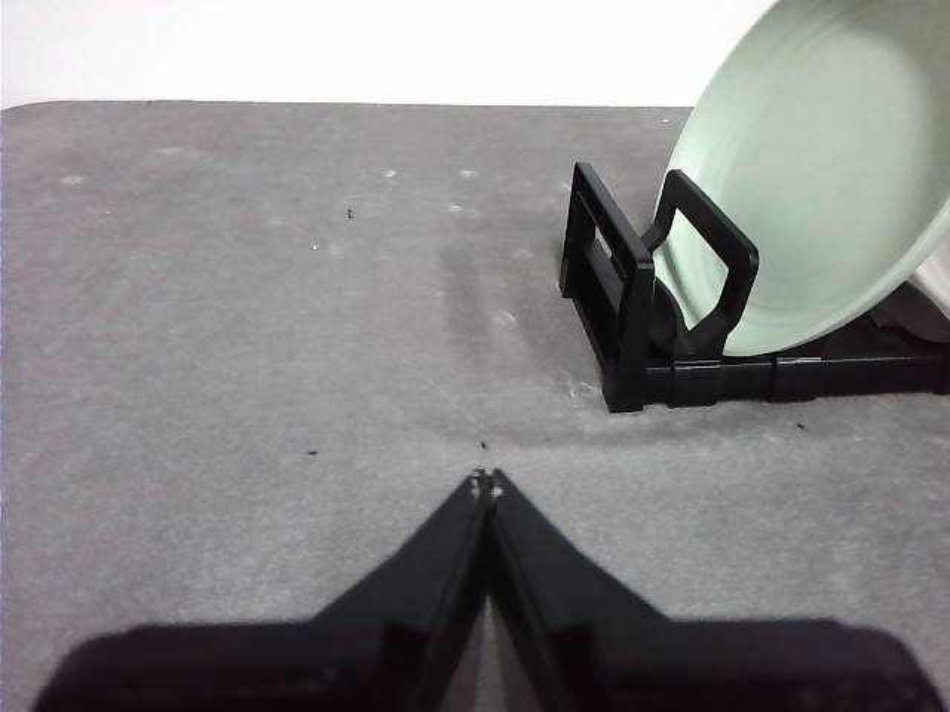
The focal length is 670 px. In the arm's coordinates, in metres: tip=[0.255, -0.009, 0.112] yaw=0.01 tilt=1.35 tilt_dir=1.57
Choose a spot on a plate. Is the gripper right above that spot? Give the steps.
Plate: at (817, 137)
Going straight down, the gripper lands: below the image
Error right in the image: about 0.165 m
Error up in the image: about 0.247 m
Image right, in the arm's axes = (cos(yaw), sin(yaw)) = (cos(0.01), sin(0.01)) = (1.000, 0.010)
Image up, in the arm's axes = (-sin(yaw), cos(yaw)) = (-0.010, 1.000)
Move = error right * image right + error up * image up = 0.165 * (1.000, 0.010) + 0.247 * (-0.010, 1.000) = (0.163, 0.249) m
New position = tip + move = (0.255, -0.009) + (0.163, 0.249) = (0.418, 0.240) m
Distance to move = sqrt(0.163^2 + 0.249^2) = 0.298 m
Lined up (within 0.02 m)? 0.298 >= 0.02, so no
